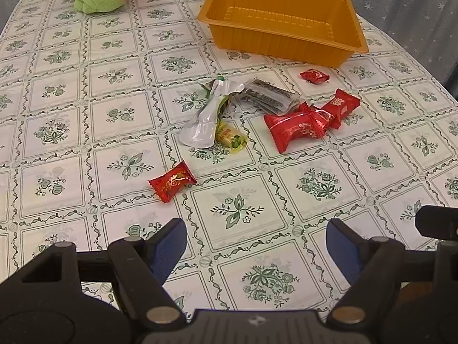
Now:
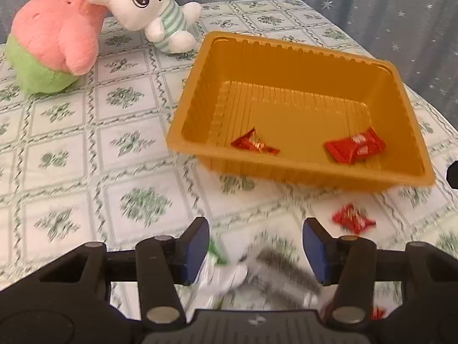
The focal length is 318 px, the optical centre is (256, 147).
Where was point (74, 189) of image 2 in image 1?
[128, 58]
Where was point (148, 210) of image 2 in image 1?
[180, 66]
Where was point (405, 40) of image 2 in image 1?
[376, 0]
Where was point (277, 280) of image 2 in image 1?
[263, 90]
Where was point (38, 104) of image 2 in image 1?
[94, 19]
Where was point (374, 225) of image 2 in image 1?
[327, 78]
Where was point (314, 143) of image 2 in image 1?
hidden
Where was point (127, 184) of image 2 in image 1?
[166, 54]
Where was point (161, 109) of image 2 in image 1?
[187, 20]
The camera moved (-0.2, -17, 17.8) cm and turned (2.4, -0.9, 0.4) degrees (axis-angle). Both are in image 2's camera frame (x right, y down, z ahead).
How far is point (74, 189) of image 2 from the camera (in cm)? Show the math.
Match in image 1: (128, 58)
Lens distortion: too large to triangulate
Estimated depth ≈ 30.6 cm
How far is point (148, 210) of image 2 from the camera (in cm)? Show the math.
Match in image 1: (180, 66)
Lens distortion: too large to triangulate
Estimated depth ≈ 30.6 cm
